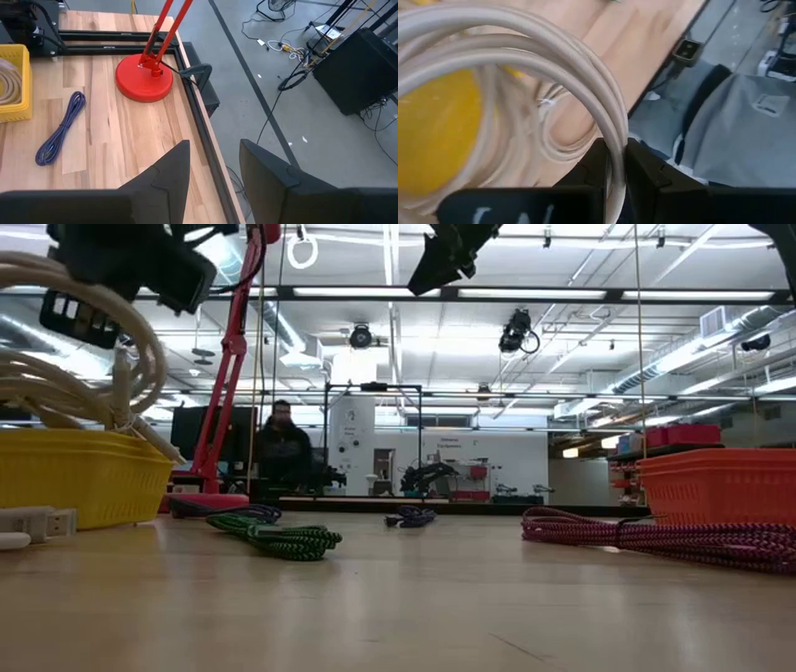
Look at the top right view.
What's the 3D distance the yellow basket at column 435, row 118 to point column 407, row 183?
About 7.5 cm, straight-line.
What depth does the camera see the yellow basket at column 435, row 118 at?
It's 19.5 cm away.
please estimate depth for point column 573, row 148
Somewhere near 35.2 cm.
need distance point column 573, row 148 to point column 550, row 193
Looks like 32.2 cm.
What's the z-distance of point column 550, row 193 from the camera?
Roughly 3.5 cm from the viewpoint.
Taking point column 407, row 183 as the reference, how far behind it is point column 532, row 148 in depth?
8.7 cm behind.
which of point column 604, row 34 and point column 734, row 191 does the camera see from farther away
Looks like point column 604, row 34.
camera to point column 533, row 180 distance pls
That's 32.0 cm.
